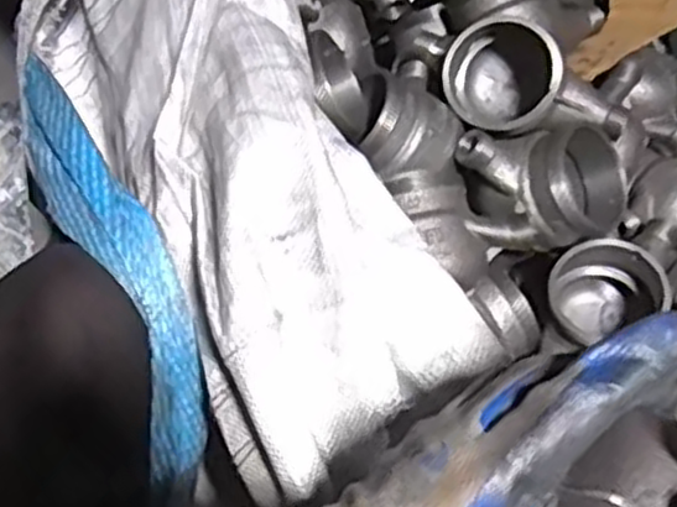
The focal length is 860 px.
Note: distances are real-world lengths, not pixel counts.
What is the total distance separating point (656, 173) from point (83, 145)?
45.3cm

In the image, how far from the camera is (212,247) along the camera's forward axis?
0.438 metres

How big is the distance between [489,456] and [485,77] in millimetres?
442

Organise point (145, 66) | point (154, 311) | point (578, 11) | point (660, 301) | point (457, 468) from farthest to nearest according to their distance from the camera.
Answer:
point (578, 11) → point (660, 301) → point (145, 66) → point (154, 311) → point (457, 468)

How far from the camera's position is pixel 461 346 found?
0.422 m

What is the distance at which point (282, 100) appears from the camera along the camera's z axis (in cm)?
45.5

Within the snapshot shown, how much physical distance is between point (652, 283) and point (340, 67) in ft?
0.861

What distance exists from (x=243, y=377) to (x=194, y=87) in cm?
18.9

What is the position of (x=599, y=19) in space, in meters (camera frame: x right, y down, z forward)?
(0.214, -0.195, 0.746)

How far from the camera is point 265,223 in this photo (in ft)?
1.413

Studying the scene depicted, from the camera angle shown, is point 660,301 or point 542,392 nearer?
point 542,392

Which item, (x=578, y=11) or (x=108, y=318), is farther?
(x=578, y=11)

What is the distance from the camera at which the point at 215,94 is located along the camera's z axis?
490 millimetres

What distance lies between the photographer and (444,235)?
0.566 metres

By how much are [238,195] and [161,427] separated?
0.467ft

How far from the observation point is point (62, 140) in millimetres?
508

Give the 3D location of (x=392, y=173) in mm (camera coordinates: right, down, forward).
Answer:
(36, -54, 592)

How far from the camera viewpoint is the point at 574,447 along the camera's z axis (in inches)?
11.11

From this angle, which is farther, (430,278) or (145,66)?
(145,66)

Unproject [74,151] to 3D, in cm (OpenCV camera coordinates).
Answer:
(-15.7, -6.1, 49.8)

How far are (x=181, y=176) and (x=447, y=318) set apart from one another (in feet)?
0.540

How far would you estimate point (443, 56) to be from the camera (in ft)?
2.068

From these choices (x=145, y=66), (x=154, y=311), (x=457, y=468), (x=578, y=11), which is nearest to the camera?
(x=457, y=468)
